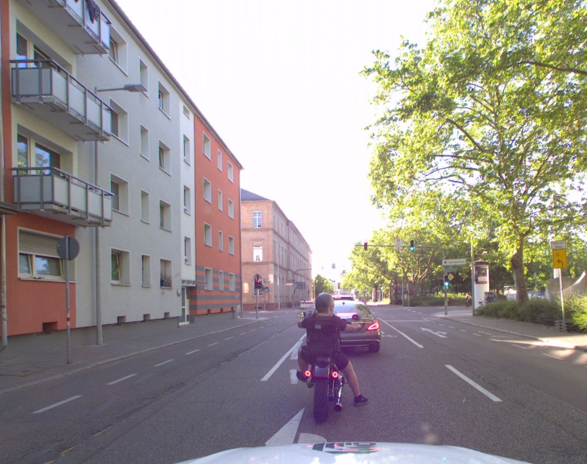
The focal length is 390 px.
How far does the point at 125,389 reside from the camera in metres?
7.12

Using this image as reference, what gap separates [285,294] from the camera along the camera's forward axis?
5746cm

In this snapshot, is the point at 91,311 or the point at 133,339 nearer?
the point at 91,311

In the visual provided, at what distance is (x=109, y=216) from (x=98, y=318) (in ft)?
11.2

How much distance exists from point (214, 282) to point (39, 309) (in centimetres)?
1446

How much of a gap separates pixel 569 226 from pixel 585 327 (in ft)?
23.1

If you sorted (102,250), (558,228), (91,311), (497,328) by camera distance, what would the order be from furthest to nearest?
(558,228), (497,328), (102,250), (91,311)

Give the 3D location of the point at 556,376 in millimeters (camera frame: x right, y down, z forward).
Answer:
(4928, 2622, 6430)

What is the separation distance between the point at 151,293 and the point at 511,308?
17.8 metres

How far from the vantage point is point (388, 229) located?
53.8 metres

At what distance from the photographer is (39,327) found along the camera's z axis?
11457 mm

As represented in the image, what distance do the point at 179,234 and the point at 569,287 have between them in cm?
1904

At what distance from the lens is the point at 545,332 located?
528 inches

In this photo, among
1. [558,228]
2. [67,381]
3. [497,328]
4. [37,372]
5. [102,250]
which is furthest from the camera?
[558,228]

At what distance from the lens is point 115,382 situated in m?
7.67

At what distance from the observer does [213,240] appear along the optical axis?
86.3ft

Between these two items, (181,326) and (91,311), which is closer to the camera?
(91,311)

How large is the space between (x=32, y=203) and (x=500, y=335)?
15429mm

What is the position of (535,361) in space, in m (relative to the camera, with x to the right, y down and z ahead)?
(5.59, 2.91, 8.05)

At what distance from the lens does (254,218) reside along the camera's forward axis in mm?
50843

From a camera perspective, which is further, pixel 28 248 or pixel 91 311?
pixel 91 311

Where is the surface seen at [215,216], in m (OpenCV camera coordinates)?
(-4.98, -0.82, 27.06)

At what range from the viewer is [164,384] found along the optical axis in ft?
23.9
